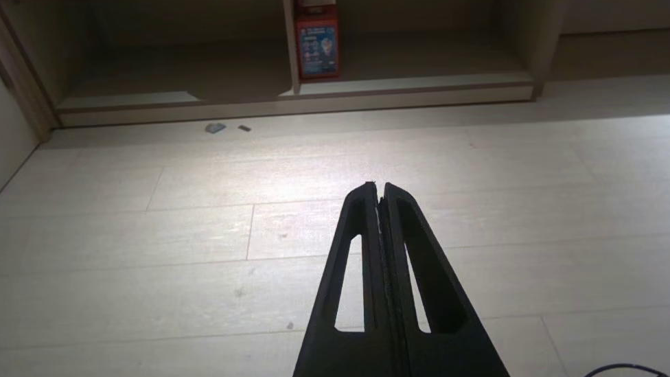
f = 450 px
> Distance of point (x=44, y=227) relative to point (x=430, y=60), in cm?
131.1
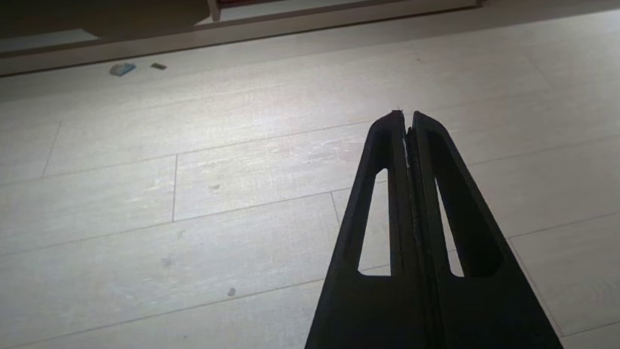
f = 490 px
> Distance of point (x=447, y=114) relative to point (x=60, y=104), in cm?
96.6
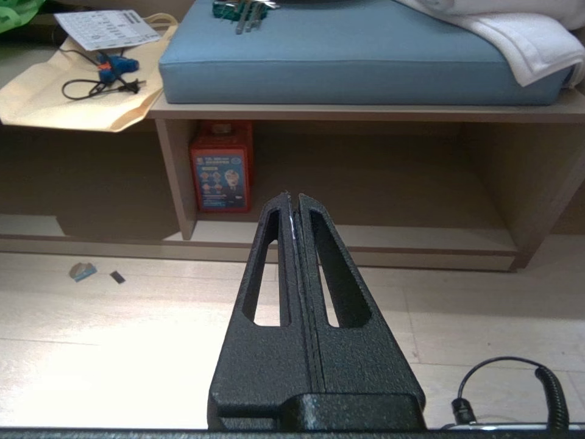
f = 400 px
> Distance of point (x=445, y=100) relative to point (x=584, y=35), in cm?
29.6
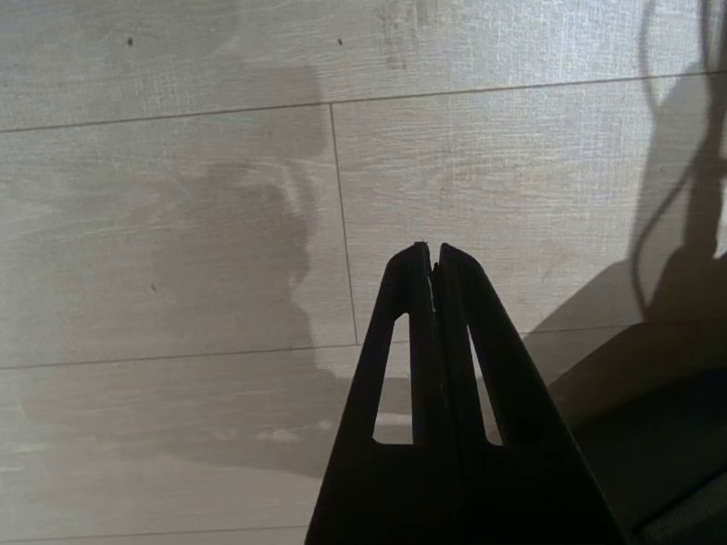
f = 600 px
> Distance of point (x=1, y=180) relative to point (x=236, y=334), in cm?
21.0
